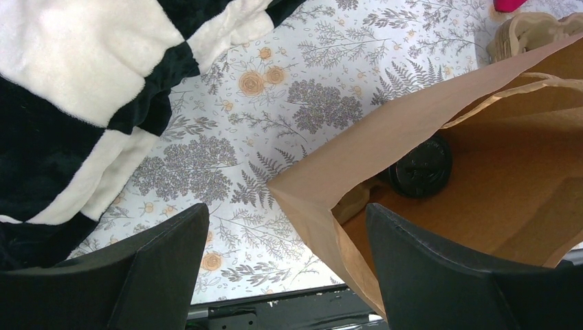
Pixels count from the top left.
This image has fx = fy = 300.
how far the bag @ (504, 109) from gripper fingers 11.6in.
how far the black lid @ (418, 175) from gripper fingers 10.9in.
